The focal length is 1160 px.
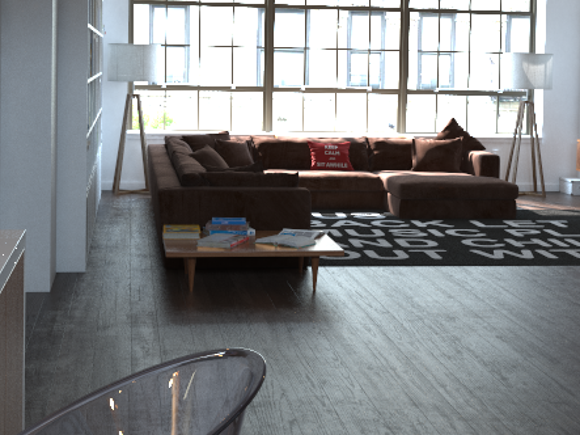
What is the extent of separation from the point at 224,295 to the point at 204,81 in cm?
614

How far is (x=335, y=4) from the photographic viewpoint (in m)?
13.1

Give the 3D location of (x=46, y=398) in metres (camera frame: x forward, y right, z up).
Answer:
(5.01, -1.02, -0.76)

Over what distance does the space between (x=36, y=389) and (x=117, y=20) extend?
785cm

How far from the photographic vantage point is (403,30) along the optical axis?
13.2 meters

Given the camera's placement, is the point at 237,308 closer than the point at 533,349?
No

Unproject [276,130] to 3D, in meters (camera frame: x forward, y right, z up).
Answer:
(13.20, -0.15, 0.99)

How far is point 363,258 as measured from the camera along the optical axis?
336 inches

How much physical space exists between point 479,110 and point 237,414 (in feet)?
40.3

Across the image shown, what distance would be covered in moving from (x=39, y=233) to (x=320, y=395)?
272cm

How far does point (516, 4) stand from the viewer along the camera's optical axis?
13373 millimetres

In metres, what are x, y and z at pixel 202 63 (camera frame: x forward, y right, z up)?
(12.94, -0.98, 1.72)

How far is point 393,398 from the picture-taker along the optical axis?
5.07 meters

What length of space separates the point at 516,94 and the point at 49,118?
7.66m

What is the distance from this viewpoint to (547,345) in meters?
6.06

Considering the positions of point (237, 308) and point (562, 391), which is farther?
point (237, 308)

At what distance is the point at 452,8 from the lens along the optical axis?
523 inches

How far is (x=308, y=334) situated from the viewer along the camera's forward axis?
6.21m

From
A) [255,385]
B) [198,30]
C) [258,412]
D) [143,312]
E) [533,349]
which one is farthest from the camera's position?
[198,30]

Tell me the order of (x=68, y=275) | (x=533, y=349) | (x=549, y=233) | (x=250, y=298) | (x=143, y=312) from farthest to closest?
(x=549, y=233) > (x=68, y=275) > (x=250, y=298) > (x=143, y=312) > (x=533, y=349)

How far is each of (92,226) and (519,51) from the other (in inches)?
245

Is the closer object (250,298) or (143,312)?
(143,312)

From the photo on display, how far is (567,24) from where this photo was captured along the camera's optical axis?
1310 cm
